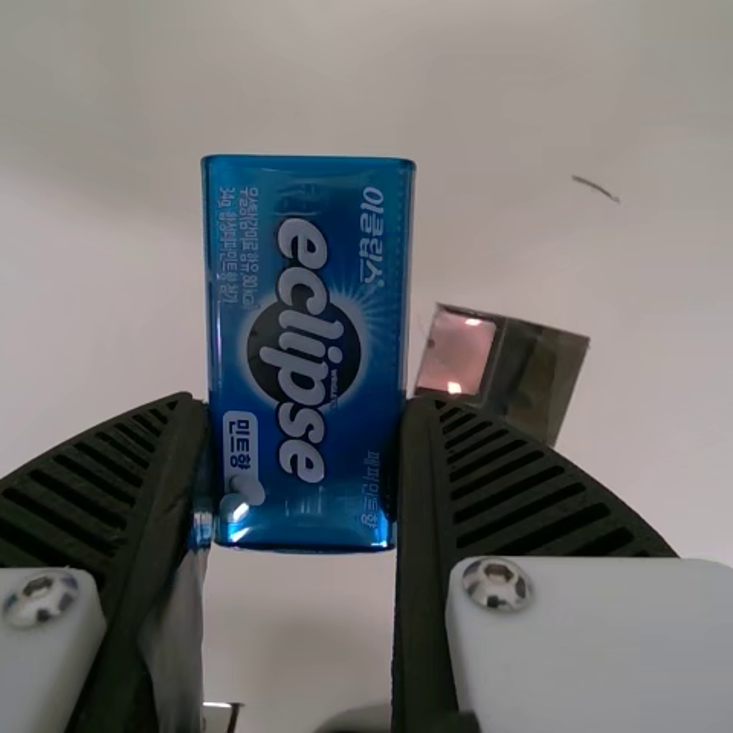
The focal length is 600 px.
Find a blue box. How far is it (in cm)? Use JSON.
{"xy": [307, 235], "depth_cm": 10.8}
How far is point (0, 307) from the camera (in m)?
0.187
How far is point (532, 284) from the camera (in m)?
0.227
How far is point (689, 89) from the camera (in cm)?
21.9
